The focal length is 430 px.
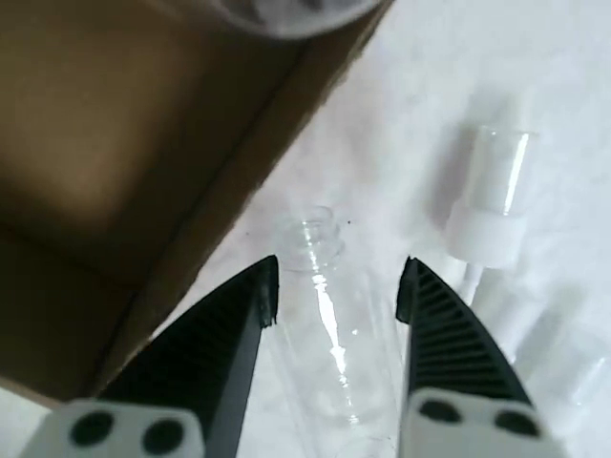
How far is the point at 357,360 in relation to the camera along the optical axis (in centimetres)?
17.2

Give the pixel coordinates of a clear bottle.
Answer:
(330, 324)

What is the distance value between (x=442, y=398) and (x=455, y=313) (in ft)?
0.099

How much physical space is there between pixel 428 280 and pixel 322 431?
9.9cm

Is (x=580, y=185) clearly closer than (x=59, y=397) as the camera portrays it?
No

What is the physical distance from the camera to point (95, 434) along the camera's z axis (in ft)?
0.234

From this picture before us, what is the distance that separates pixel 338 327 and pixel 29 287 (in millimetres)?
105

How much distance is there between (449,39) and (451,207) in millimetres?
55

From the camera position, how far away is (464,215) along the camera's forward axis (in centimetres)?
14.5

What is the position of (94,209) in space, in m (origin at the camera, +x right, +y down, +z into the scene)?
(-0.070, -0.005, 0.147)

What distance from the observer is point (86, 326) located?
0.136 metres

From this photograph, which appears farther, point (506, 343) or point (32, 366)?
point (506, 343)

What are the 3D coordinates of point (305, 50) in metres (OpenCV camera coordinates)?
(0.002, -0.053, 0.133)

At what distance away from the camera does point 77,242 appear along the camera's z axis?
15.0cm

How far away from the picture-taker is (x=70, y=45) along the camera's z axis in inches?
5.19

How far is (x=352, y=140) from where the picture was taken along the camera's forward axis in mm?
144

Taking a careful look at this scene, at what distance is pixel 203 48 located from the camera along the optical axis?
0.133 meters
